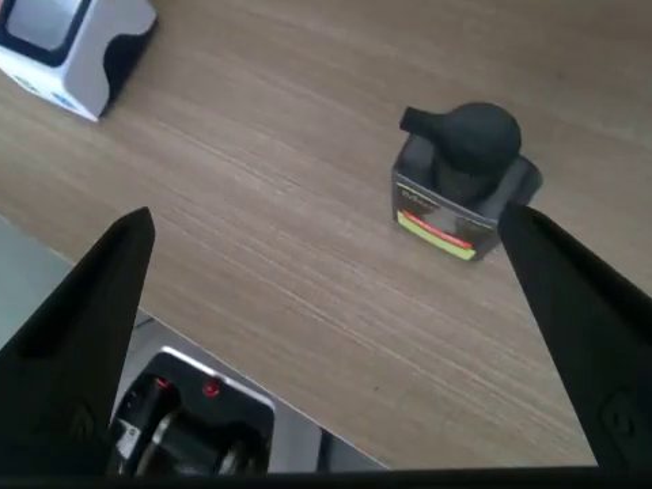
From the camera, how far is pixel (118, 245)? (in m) I'd estimate 0.100 metres.
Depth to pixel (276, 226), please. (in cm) It's roughly 33.3 centimetres from the lens.
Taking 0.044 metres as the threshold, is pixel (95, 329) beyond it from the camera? yes
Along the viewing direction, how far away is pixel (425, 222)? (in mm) It's about 265 millimetres away.
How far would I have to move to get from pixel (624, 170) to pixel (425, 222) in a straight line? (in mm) About 153 millimetres apart.
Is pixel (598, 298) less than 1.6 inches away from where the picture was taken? no
